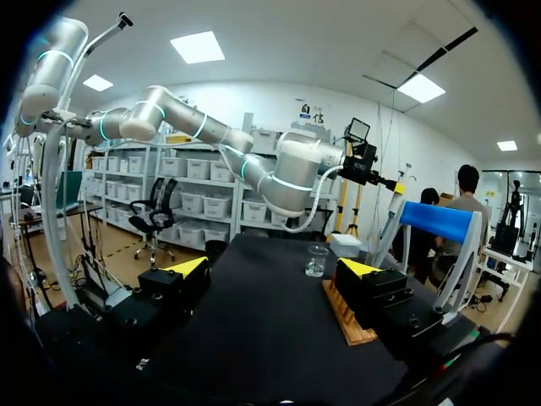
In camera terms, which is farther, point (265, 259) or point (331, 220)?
point (331, 220)

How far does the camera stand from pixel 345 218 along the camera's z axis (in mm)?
2478

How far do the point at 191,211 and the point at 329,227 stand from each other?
67.72 inches

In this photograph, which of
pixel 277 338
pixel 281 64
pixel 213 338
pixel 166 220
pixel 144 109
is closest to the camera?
pixel 213 338

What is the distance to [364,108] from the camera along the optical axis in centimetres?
238.4

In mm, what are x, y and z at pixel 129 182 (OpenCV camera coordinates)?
(-2475, -276, 2313)

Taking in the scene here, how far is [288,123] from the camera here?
2.438m

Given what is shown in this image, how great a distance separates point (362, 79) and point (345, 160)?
7.749 ft

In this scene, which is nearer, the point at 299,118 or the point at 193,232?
the point at 193,232

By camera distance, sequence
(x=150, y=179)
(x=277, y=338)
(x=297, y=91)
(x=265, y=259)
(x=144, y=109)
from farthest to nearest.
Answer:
(x=297, y=91), (x=150, y=179), (x=265, y=259), (x=144, y=109), (x=277, y=338)

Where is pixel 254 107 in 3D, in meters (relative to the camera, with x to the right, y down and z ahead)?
(-0.290, -1.358, 2.429)

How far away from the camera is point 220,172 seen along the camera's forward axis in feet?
6.546

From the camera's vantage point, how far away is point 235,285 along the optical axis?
1.356 ft

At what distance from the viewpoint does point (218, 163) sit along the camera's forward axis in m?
1.963

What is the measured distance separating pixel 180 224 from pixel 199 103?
1915mm

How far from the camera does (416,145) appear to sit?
2.418 metres

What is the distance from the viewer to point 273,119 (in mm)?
2439

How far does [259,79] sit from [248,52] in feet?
2.312

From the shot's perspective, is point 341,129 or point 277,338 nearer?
point 277,338

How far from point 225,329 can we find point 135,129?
58.0cm

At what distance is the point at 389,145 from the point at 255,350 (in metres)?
3.166

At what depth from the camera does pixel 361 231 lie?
2519mm

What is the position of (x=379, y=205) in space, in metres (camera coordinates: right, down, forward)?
(1.674, 0.107, 2.498)
